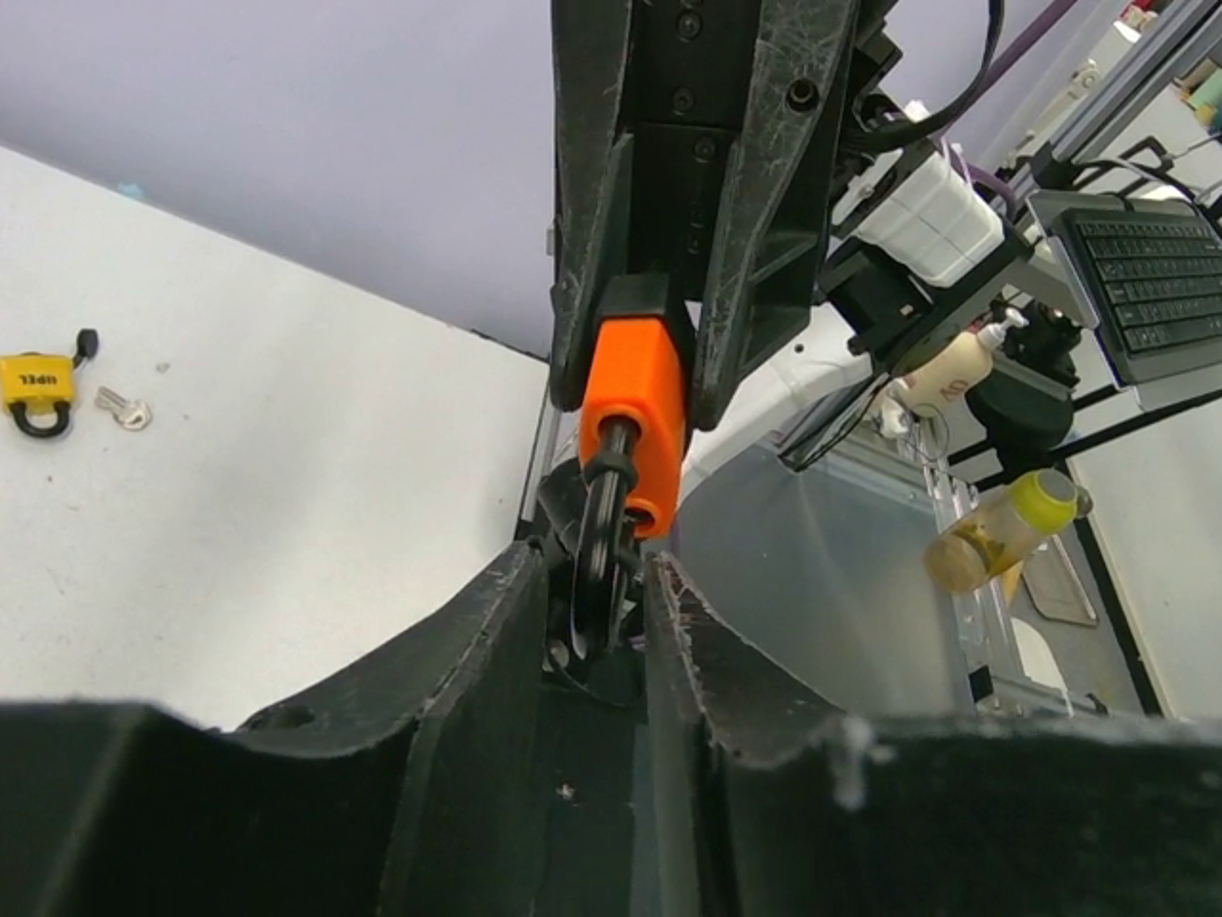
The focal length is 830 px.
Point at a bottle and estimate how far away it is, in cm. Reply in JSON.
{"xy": [1026, 511], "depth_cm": 83.9}
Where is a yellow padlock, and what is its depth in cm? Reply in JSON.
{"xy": [31, 373], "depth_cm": 59.1}
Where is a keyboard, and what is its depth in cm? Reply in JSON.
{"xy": [1156, 266], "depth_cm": 69.1}
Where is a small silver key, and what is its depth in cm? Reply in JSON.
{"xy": [132, 415], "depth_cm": 63.3}
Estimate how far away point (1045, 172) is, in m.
0.668
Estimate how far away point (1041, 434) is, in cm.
165.9
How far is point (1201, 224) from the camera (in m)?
0.799
